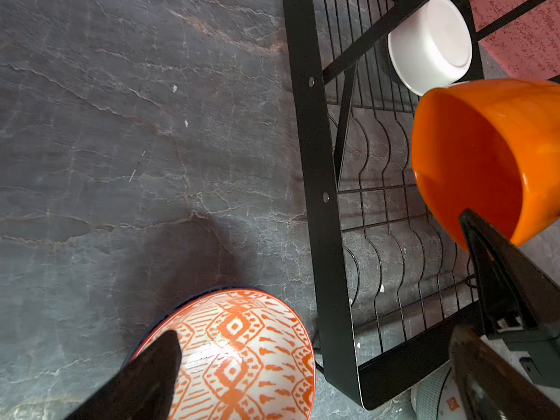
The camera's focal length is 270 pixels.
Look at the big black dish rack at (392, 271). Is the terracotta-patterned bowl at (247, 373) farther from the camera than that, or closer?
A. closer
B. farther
A.
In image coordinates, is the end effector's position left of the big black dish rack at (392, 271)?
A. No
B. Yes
B.
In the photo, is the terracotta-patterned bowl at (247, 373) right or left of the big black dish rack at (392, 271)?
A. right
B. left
B.
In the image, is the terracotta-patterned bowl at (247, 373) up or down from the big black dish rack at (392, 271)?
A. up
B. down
B.
